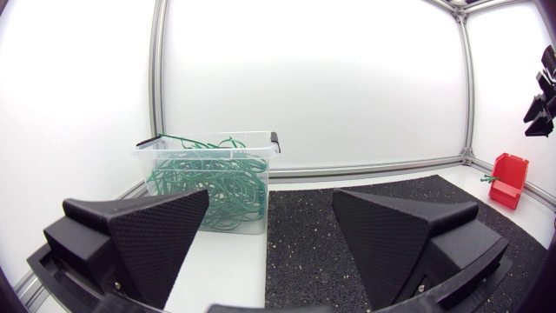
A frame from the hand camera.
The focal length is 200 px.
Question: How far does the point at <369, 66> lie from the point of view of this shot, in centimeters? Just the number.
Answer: 57.7

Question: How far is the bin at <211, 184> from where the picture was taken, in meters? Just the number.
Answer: 0.321

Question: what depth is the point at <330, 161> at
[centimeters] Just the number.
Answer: 64.1

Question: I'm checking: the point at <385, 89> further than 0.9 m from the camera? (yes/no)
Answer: no

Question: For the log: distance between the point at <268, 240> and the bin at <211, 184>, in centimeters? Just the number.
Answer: 14.0

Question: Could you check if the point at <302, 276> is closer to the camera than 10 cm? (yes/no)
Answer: no

